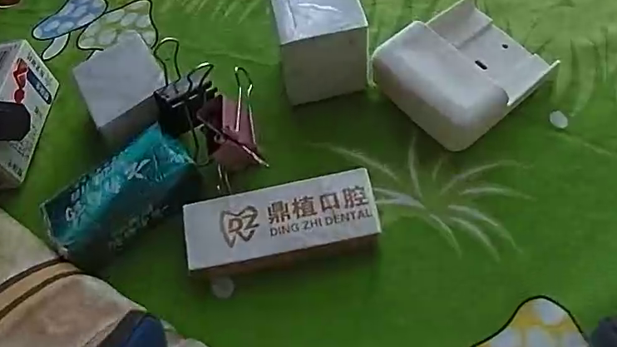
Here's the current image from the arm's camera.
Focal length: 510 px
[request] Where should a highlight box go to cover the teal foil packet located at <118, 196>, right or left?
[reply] left
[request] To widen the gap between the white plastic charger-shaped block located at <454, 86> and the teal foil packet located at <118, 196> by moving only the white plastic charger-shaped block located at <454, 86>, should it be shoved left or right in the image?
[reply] right
